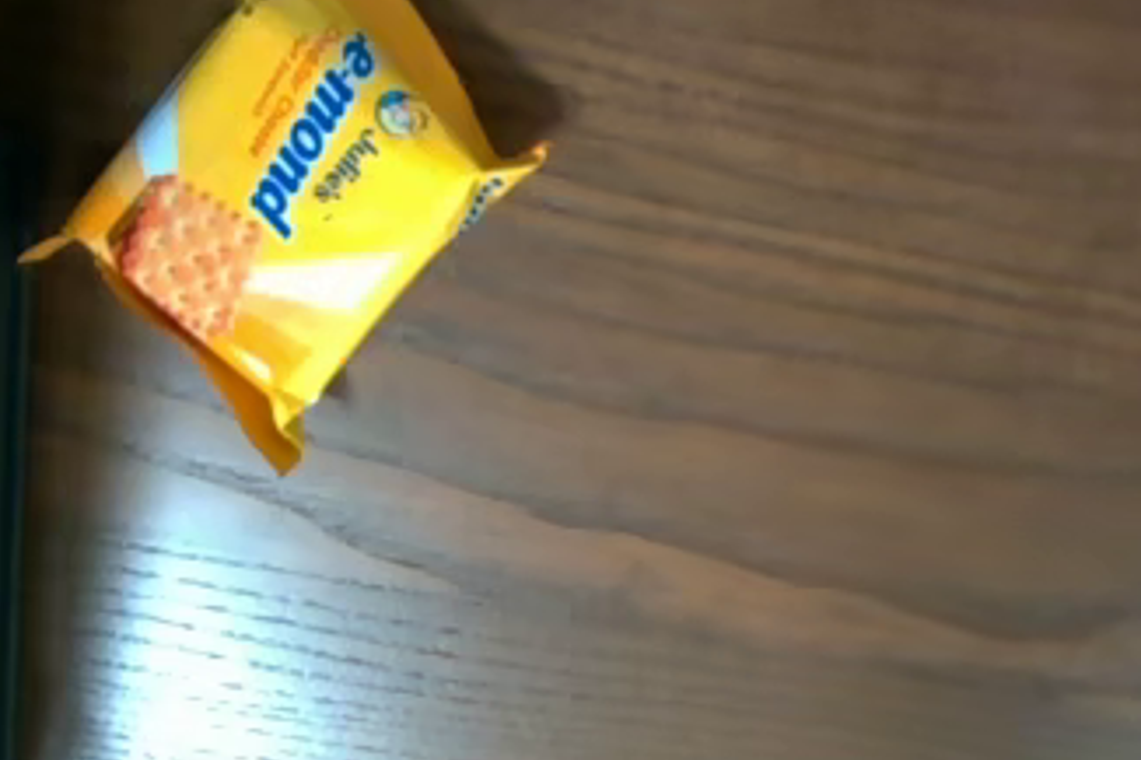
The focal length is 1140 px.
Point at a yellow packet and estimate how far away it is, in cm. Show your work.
Location: (302, 176)
Edges: (164, 324), (416, 15)
Span in pixels = √((416 − 164)² + (324 − 15)²) = 399 px
True span ≈ 6.9 cm
Distance = focal length × true span / span in pixels = 1140 × 6.9 / 399 = 19.7 cm
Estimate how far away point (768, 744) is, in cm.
25.7
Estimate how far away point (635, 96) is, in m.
0.207
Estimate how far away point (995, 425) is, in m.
0.230
